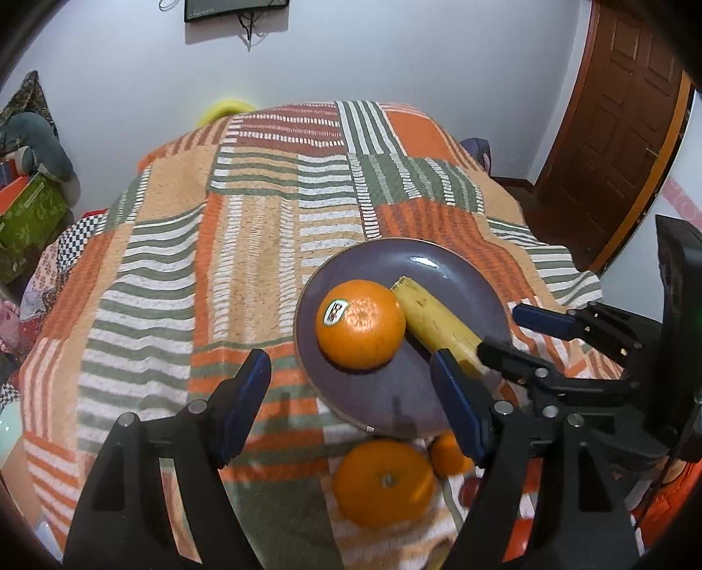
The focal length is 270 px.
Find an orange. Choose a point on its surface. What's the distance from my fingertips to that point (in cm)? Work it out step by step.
Where the fingertips would meet: pixel (351, 353), depth ≈ 13.1 cm
Orange: pixel (359, 325), depth ≈ 18.2 cm
Forward = object depth − fingertip depth = 18.2 − 13.1 = 5.1 cm
Right of the fingertips ≈ 0.5 cm
Down from the fingertips ≈ -0.6 cm
Straight-line distance = √(forward² + right² + down²) = √(5.1² + 0.5² + (-0.6)²) = 5.2 cm
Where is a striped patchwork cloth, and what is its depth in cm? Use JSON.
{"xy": [193, 272], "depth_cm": 24.1}
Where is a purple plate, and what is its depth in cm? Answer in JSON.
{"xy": [393, 400], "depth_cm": 19.3}
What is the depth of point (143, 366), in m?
0.18
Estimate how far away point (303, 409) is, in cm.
18.1
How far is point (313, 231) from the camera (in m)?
0.31
